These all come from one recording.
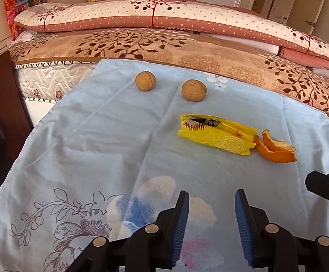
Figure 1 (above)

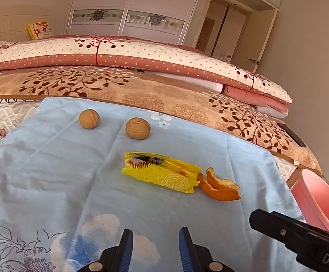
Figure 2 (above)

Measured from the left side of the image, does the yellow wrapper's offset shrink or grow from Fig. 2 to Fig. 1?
grow
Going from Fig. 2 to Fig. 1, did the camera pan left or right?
left
